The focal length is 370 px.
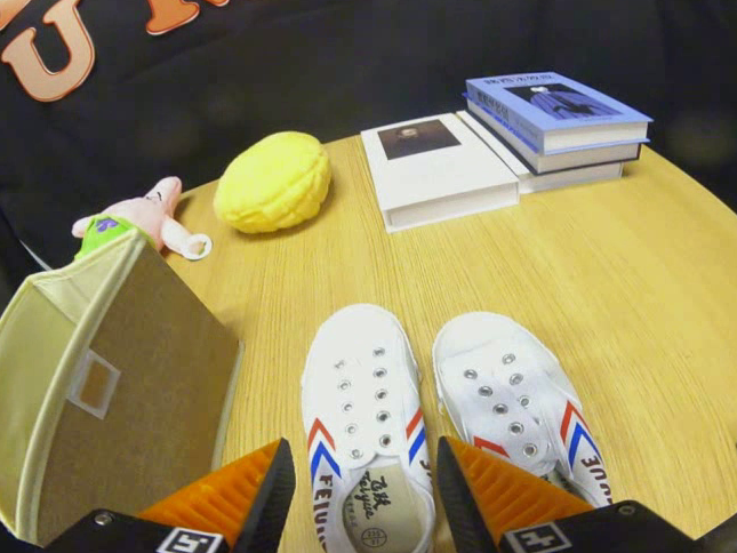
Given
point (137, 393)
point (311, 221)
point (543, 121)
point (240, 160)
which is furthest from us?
point (311, 221)

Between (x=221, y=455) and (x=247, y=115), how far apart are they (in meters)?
0.699

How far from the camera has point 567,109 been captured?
367mm

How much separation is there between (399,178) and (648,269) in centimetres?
30.9

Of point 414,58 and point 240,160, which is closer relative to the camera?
point 240,160

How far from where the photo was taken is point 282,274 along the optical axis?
0.419 metres

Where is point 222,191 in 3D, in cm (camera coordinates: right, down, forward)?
(-18.3, -12.4, 43.6)

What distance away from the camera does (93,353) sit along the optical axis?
16.9cm

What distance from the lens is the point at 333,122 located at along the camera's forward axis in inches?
27.90

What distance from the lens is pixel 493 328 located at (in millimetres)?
251

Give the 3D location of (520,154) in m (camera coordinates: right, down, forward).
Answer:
(0.193, -0.180, 0.429)

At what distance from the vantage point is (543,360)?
0.731 feet

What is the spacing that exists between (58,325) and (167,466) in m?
0.230

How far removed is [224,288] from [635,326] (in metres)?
0.434

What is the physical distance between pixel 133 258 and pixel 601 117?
494 mm

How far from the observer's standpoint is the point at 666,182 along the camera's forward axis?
37.6cm

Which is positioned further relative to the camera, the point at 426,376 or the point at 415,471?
the point at 426,376

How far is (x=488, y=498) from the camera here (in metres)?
0.088

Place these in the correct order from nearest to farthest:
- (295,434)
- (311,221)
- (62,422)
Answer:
(62,422) → (295,434) → (311,221)

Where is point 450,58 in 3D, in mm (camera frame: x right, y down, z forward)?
(163, -497, 614)

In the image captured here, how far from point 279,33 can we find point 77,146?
0.559 meters

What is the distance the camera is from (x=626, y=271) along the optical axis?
300mm

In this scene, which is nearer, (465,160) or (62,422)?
(62,422)
